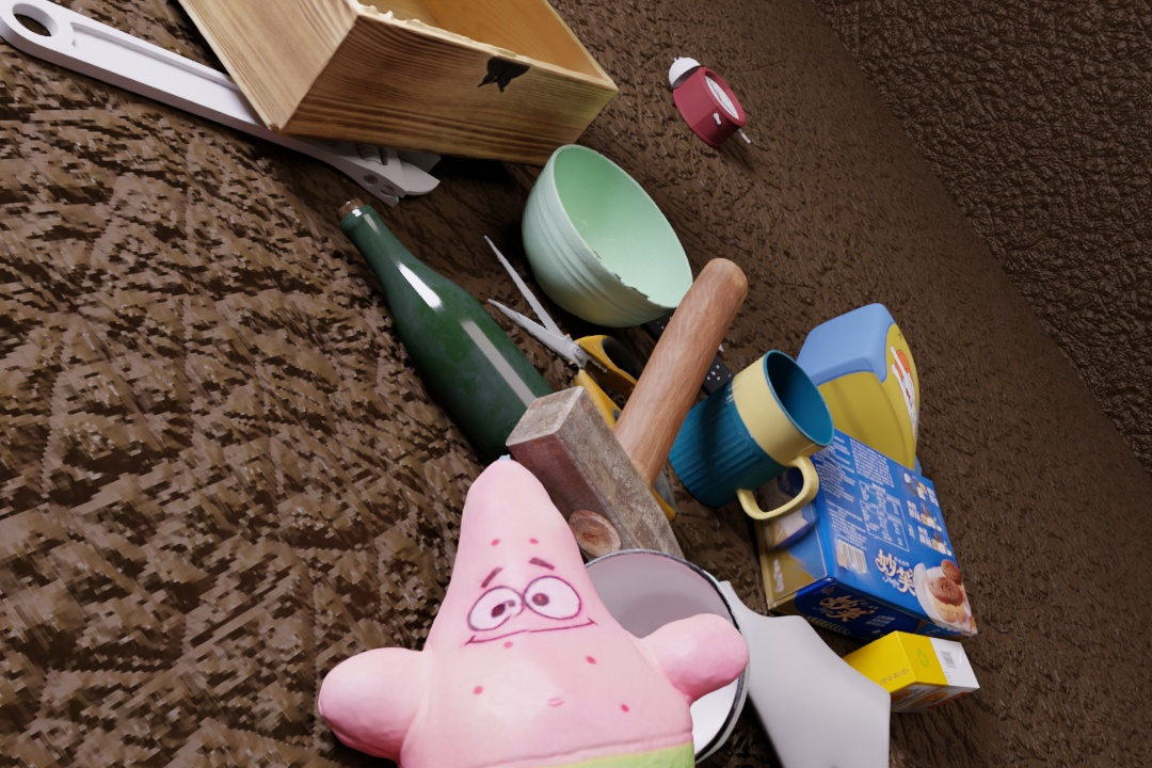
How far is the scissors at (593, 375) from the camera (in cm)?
66.0
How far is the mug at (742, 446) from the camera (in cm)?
74.6
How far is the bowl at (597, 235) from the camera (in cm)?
75.3
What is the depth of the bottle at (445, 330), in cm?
58.0
